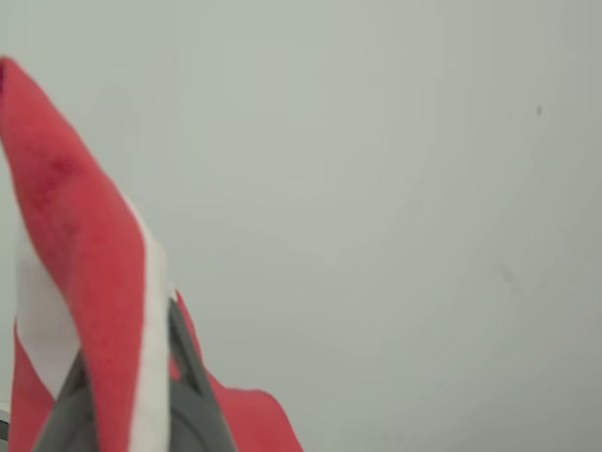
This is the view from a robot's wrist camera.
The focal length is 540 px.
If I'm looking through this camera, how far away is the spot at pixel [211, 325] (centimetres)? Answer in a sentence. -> The camera is separated from the spot at pixel [211, 325] by 66.8cm.
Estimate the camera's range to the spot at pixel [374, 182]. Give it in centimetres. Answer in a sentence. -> The estimated depth of the spot at pixel [374, 182] from the camera is 60.4cm.
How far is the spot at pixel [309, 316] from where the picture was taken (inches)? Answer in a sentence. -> The spot at pixel [309, 316] is at a depth of 25.6in.
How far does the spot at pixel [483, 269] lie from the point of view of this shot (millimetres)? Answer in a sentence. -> The depth of the spot at pixel [483, 269] is 615mm.
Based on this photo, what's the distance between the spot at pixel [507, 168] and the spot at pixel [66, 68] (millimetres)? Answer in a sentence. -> In the real scene, the spot at pixel [507, 168] and the spot at pixel [66, 68] are separated by 484mm, point to point.
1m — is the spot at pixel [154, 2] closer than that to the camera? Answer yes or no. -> yes
